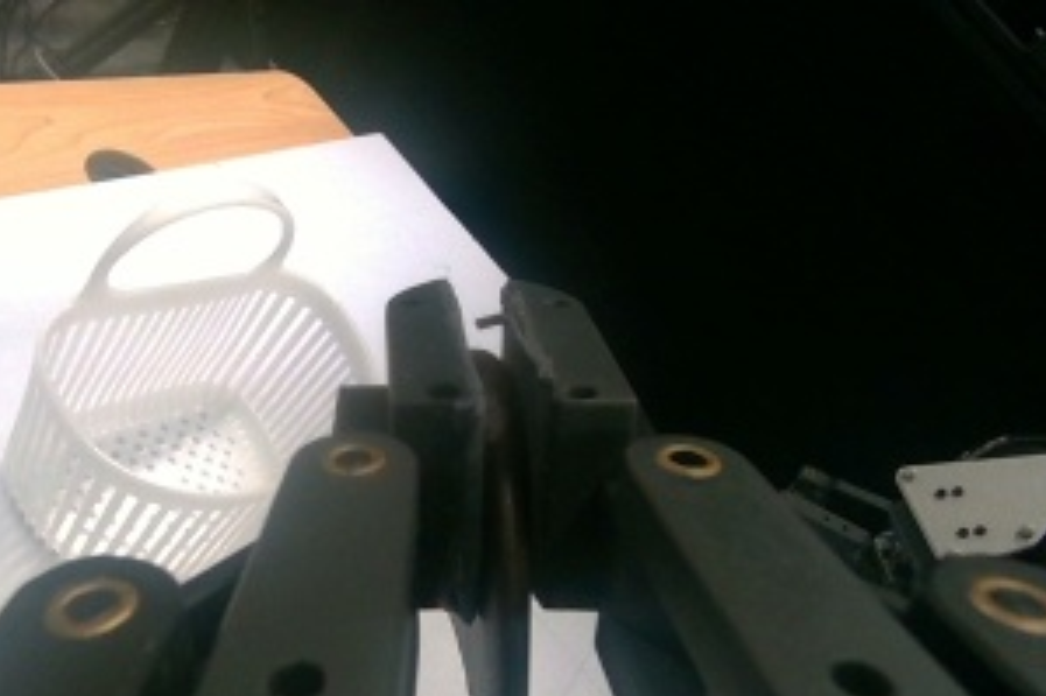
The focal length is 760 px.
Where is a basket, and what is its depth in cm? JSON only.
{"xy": [194, 372], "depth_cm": 36.3}
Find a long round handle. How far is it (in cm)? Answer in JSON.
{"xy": [218, 197], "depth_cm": 26.0}
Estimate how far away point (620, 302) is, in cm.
122.8
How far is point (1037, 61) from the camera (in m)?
0.926
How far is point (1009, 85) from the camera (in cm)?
92.3
